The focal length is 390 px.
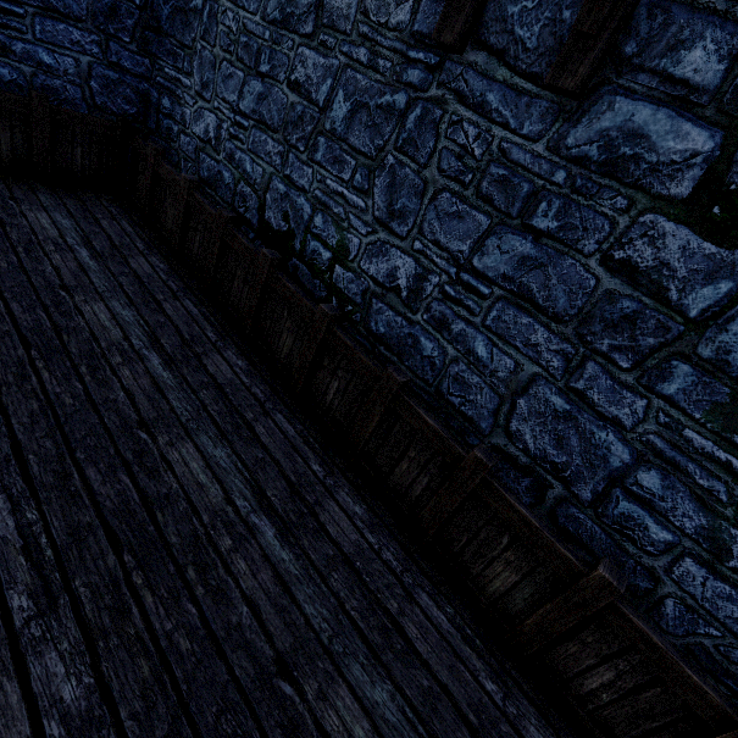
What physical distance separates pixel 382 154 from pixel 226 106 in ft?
8.48

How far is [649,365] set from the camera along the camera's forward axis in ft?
7.66

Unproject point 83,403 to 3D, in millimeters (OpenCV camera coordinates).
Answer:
(-2203, 264, 3047)

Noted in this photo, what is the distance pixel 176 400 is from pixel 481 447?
259cm

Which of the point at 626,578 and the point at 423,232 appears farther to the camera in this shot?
the point at 423,232

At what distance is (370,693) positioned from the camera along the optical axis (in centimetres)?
231

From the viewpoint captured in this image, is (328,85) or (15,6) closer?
(328,85)

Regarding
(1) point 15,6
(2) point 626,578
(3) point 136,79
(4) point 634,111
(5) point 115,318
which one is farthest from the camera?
(3) point 136,79

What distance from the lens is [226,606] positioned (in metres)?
2.36

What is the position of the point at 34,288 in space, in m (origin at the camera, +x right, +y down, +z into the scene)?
(-3.23, -0.78, 3.83)

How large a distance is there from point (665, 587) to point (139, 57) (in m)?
7.94

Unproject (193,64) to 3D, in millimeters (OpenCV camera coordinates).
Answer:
(-2219, -3861, 4993)

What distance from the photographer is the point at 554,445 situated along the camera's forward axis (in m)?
2.77

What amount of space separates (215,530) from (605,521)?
2.67 meters

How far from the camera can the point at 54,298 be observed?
3.81 metres

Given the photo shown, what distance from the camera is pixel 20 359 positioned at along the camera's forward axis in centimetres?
312

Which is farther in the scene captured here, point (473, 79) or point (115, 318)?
point (115, 318)

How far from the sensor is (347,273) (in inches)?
151

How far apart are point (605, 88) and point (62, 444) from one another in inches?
163

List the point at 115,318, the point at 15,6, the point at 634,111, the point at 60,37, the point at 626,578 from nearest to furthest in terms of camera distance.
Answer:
the point at 634,111
the point at 626,578
the point at 115,318
the point at 15,6
the point at 60,37

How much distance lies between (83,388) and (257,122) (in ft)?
10.8

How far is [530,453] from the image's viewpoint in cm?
290

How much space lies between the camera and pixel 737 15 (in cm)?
189
